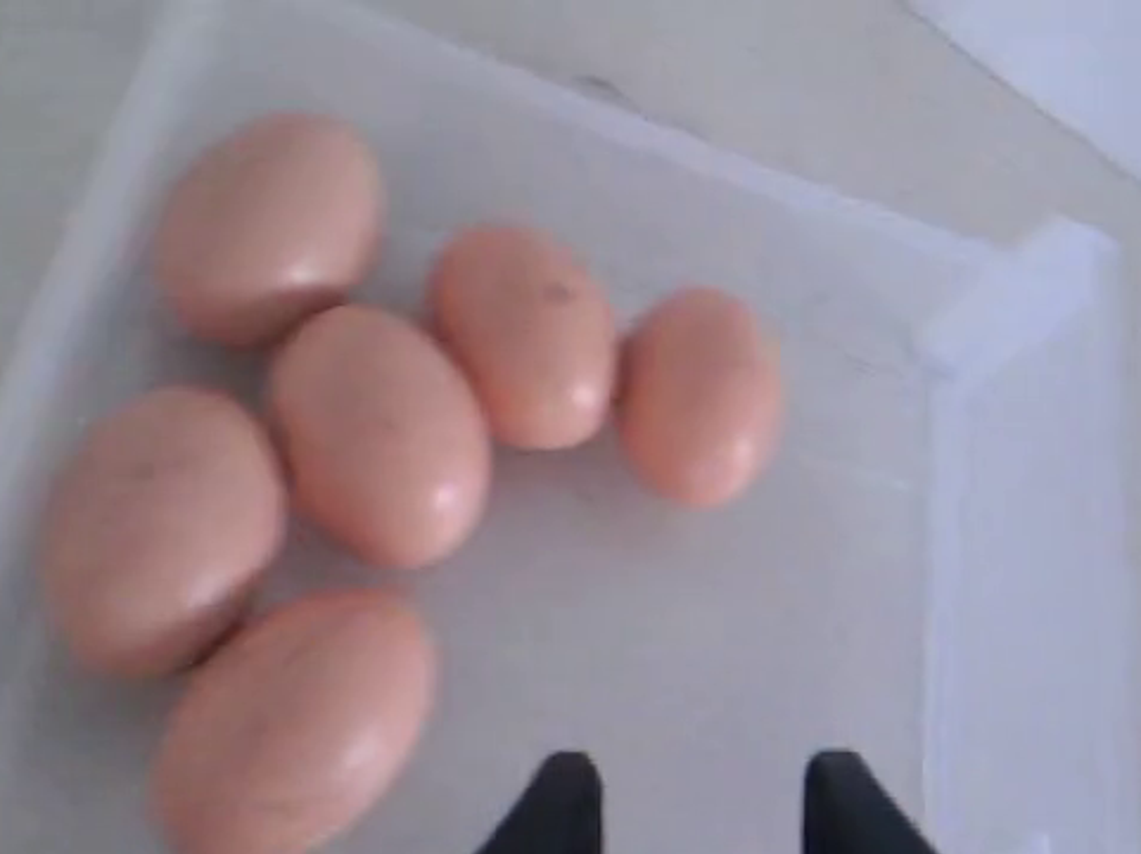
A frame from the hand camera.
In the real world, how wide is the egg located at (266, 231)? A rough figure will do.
0.06 m
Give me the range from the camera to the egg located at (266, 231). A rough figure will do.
0.25 m
